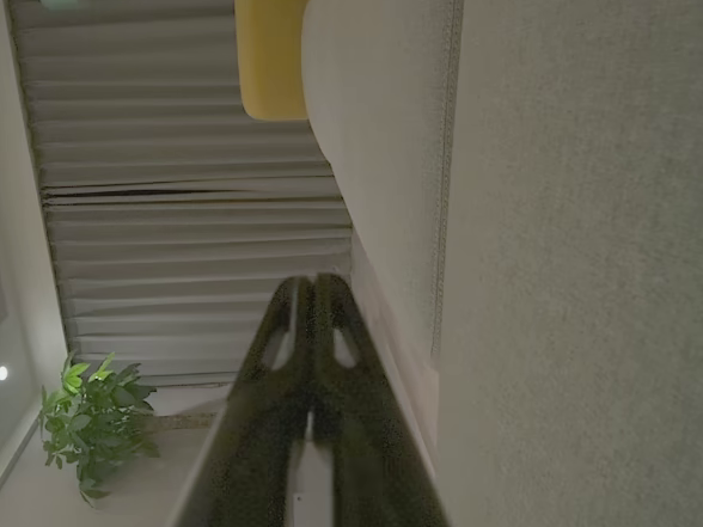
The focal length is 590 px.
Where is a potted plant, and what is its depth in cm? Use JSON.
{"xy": [92, 420], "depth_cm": 335.9}
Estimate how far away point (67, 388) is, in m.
3.529
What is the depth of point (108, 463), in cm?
342.7
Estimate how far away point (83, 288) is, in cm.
410.5
